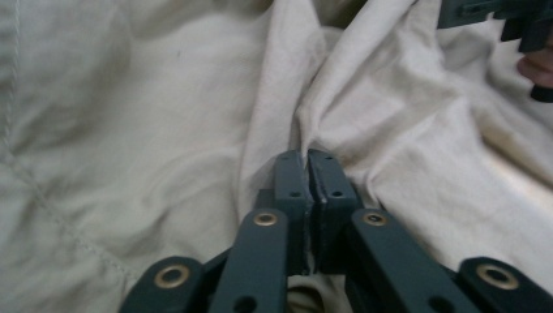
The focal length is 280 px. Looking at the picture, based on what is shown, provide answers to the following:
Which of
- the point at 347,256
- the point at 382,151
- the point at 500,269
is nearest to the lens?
the point at 500,269

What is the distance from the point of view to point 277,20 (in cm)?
15.4

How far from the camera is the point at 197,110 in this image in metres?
0.119

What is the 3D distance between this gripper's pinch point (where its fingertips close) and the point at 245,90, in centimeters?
5.1

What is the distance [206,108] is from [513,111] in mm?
271

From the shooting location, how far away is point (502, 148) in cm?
21.6

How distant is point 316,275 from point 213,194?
0.043 meters

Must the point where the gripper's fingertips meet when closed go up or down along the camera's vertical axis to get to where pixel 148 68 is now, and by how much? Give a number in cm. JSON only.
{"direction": "up", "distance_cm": 4.6}

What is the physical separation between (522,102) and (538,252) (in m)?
0.168

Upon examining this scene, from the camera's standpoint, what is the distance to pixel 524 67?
24.5 cm

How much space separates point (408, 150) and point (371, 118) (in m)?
0.028

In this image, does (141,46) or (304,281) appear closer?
(304,281)

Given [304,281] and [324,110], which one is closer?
[304,281]

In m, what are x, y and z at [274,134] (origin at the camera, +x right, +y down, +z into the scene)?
(-0.001, -0.009, 0.113)

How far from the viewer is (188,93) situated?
0.123 metres

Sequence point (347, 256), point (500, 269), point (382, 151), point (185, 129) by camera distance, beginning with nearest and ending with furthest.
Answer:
1. point (500, 269)
2. point (347, 256)
3. point (185, 129)
4. point (382, 151)

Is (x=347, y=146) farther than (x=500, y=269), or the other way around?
(x=347, y=146)

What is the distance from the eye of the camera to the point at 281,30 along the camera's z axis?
14.9 centimetres

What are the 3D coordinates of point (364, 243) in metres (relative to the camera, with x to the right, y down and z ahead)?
(0.019, 0.019, 0.063)

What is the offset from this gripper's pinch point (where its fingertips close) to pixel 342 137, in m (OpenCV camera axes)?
(0.022, -0.017, 0.021)

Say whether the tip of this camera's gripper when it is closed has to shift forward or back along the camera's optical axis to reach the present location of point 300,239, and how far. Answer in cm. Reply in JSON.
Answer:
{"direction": "back", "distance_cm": 3.5}

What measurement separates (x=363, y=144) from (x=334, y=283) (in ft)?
0.252

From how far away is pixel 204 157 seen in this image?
0.105m

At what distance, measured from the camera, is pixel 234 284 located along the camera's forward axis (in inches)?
2.05

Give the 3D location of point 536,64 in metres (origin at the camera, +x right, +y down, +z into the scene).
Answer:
(0.217, -0.077, 0.235)

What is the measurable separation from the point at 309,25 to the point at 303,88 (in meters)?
0.051

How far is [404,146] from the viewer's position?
15.8 cm
